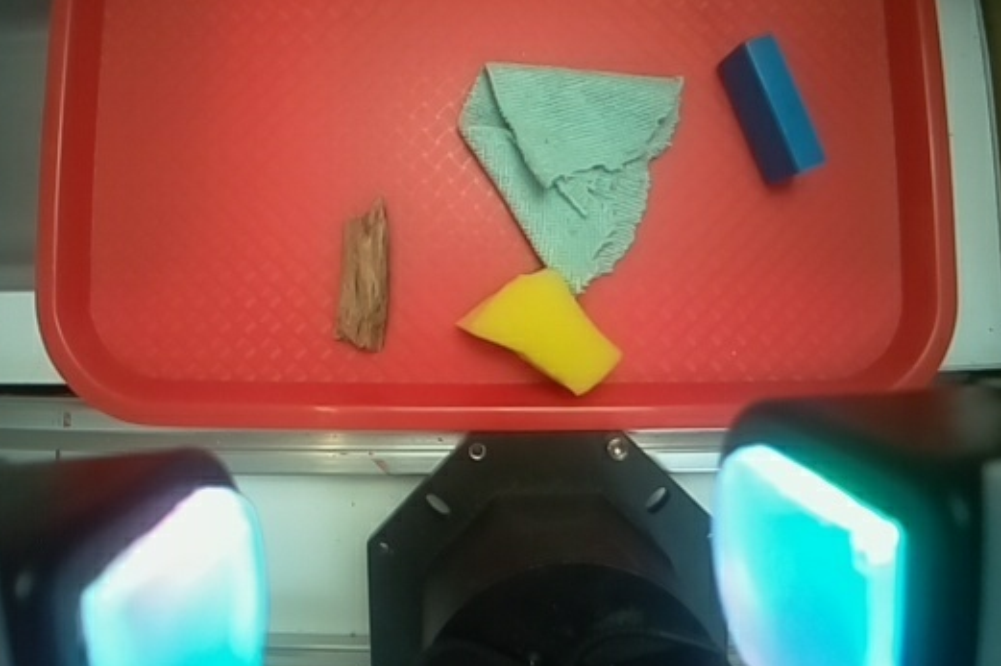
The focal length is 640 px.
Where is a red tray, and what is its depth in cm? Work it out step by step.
Position in the image: (256, 31)
Endpoints: (47, 115), (942, 115)
Apparent size = 942 - 47 = 895 px
True size ≈ 40.3 cm
Distance from the camera = focal length · true size / apparent size = 640 · 40.3 / 895 = 28.8 cm
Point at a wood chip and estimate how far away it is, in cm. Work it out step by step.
Position in the image: (366, 279)
Endpoints: (360, 349), (371, 204)
Apparent size = √((371 - 360)² + (349 - 204)²) = 145 px
True size ≈ 6.3 cm
Distance from the camera = focal length · true size / apparent size = 640 · 6.3 / 145 = 27.8 cm
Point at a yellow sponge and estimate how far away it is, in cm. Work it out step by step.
Position in the image: (544, 333)
Endpoints: (499, 288), (582, 393)
Apparent size = √((582 - 499)² + (393 - 288)²) = 134 px
True size ≈ 5.4 cm
Distance from the camera = focal length · true size / apparent size = 640 · 5.4 / 134 = 25.8 cm
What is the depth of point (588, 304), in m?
0.28
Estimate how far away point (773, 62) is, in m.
0.26
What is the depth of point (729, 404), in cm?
26.8
